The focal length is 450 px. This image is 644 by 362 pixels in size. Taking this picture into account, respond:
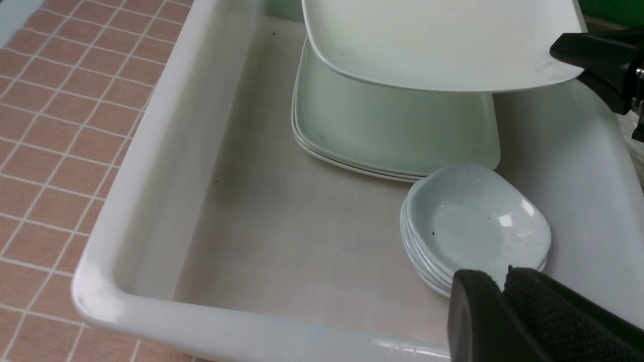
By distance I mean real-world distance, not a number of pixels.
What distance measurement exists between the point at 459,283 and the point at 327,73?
0.481 meters

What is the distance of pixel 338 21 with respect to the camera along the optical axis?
1.280 ft

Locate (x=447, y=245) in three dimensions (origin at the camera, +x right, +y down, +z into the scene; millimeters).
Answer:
(121, 58, 446)

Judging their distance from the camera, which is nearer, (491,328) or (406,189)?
(491,328)

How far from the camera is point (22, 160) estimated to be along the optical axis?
459 millimetres

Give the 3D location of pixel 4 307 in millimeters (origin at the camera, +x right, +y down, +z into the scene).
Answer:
(-269, 103, 383)

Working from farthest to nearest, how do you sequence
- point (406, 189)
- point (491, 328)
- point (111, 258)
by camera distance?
point (406, 189) → point (111, 258) → point (491, 328)

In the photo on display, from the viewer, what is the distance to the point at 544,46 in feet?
1.320

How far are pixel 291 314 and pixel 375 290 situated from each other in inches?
3.35

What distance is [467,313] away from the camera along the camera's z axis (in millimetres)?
101

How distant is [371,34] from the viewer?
383 millimetres

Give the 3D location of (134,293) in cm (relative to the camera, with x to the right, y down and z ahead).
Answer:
(-12.8, 7.2, 30.6)

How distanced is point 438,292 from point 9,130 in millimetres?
464

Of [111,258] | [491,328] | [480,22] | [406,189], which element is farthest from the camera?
[406,189]

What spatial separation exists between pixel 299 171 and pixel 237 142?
0.259 feet

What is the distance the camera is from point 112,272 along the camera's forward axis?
27.3 centimetres

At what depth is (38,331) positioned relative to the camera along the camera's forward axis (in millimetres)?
378

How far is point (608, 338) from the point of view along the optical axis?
88 mm

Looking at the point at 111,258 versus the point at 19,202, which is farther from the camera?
the point at 19,202

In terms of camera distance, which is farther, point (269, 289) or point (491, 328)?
point (269, 289)

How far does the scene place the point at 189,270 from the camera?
1.391 feet

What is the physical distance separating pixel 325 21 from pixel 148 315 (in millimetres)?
270

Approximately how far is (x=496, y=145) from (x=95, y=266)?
420 mm
